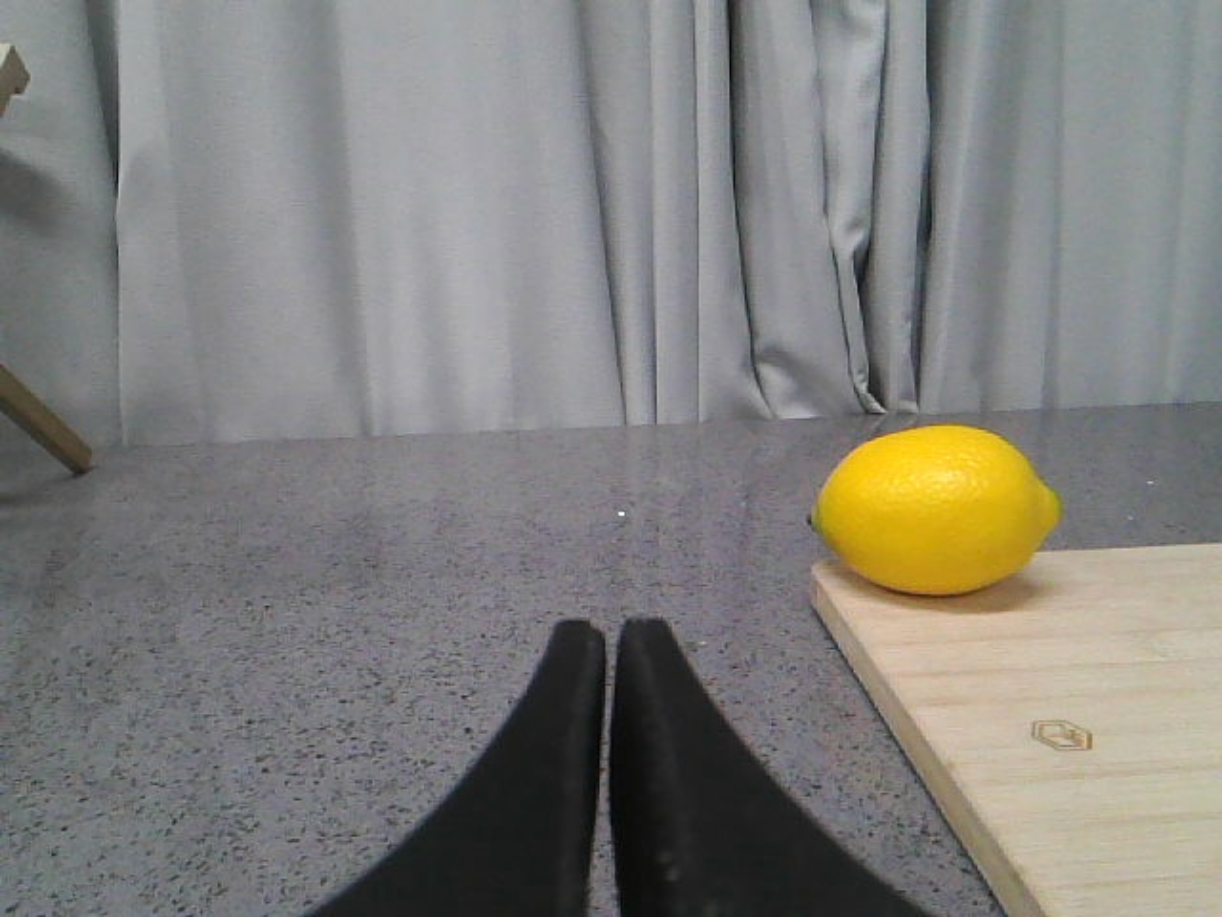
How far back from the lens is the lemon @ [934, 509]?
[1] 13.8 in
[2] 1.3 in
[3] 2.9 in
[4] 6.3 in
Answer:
1
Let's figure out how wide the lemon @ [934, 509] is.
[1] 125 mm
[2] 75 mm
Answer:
2
